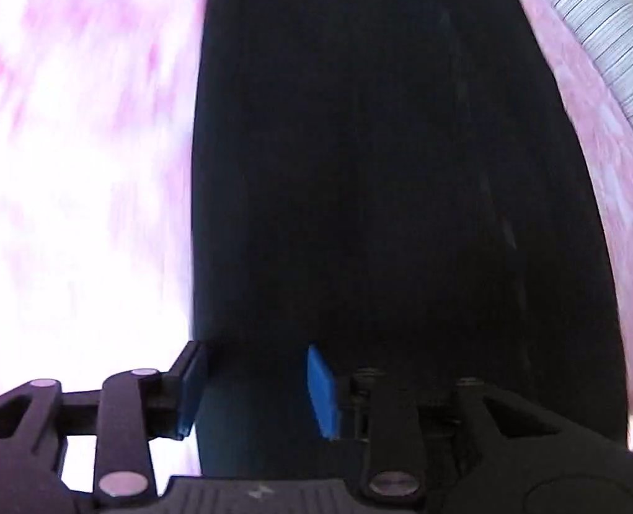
- So how far away from us is the point at (275,138) in this picture?
- 226 millimeters.
- Quick one: depth of the point at (389,508)?
- 60 millimeters.
- is the point at (165,244) further away than 80 millimeters from cam
(yes/no)
- Yes.
- distance from camera to the point at (340,200)?
- 233 millimeters.
- please estimate depth for the point at (5,207)
- 165 millimeters.
